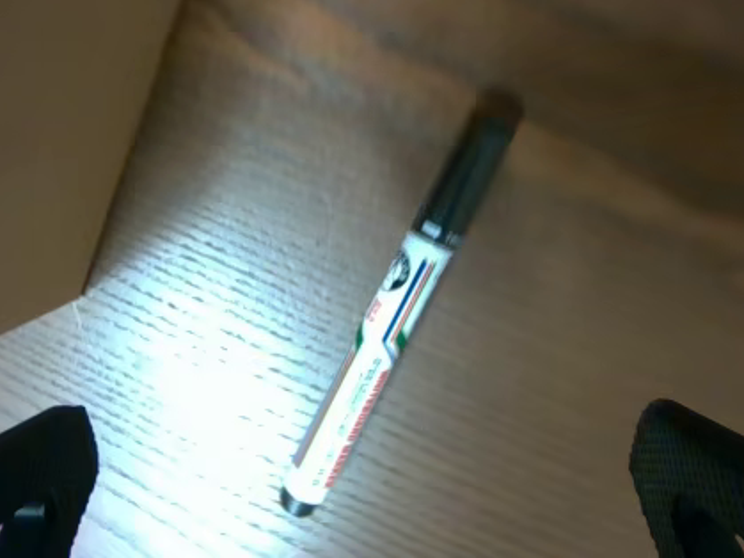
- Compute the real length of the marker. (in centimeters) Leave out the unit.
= 14.9
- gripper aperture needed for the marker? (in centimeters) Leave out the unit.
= 1.4
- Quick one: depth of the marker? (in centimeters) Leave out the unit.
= 16.5
